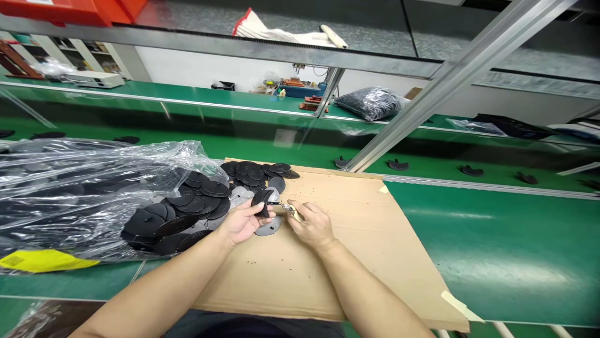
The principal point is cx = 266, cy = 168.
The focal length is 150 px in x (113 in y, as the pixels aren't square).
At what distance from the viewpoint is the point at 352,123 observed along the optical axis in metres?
1.02

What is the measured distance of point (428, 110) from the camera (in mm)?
298

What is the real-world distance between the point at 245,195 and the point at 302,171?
222mm

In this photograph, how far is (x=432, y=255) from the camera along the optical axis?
35.2 cm

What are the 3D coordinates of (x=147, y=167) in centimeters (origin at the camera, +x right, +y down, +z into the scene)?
(-24.2, -0.2, 30.0)

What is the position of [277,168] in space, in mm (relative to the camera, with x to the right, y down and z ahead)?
(36, 2, 491)

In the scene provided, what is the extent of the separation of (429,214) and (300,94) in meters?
1.35

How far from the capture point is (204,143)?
287.2 centimetres

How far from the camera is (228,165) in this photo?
48.3cm

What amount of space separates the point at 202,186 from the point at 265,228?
0.20 m

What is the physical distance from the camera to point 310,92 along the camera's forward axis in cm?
126.6

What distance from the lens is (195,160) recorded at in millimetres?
400

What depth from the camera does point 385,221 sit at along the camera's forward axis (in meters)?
0.40

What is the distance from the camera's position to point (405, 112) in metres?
0.32

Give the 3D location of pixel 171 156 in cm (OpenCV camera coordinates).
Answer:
(-20.1, -3.2, 31.2)

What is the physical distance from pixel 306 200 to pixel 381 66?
41.2 centimetres
